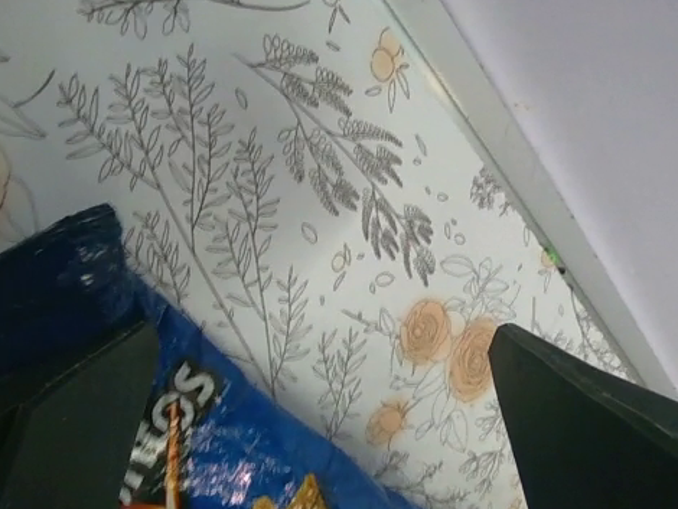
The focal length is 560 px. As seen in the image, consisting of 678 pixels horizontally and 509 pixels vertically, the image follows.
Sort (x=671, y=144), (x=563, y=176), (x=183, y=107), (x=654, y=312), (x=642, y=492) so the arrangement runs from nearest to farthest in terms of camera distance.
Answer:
(x=642, y=492)
(x=183, y=107)
(x=671, y=144)
(x=563, y=176)
(x=654, y=312)

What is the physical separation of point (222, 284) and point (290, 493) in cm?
6.5

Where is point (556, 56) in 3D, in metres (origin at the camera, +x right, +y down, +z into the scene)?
(0.079, -0.072, 0.206)

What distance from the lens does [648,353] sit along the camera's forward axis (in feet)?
1.234

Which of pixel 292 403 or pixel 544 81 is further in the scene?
pixel 544 81

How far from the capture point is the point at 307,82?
0.171 meters

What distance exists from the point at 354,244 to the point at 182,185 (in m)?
0.065

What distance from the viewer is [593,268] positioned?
30.5 centimetres

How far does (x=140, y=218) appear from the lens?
0.147 meters

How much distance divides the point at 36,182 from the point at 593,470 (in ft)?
0.429

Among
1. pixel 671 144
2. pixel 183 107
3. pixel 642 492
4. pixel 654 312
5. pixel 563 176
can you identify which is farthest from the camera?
pixel 654 312

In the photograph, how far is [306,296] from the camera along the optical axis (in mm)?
185

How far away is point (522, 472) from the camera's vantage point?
126 millimetres

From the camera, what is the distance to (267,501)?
161mm

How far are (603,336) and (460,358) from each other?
5.15 inches

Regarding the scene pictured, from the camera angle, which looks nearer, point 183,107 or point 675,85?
point 183,107

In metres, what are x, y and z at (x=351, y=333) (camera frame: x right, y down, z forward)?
(0.004, 0.028, 0.201)

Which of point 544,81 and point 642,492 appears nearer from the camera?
point 642,492

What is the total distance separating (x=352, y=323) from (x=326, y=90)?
8.0 centimetres

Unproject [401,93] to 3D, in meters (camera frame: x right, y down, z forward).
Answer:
(0.022, -0.056, 0.195)

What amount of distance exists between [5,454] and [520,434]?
0.103 meters

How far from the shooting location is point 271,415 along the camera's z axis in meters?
0.163

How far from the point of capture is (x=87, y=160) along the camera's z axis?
13.7cm
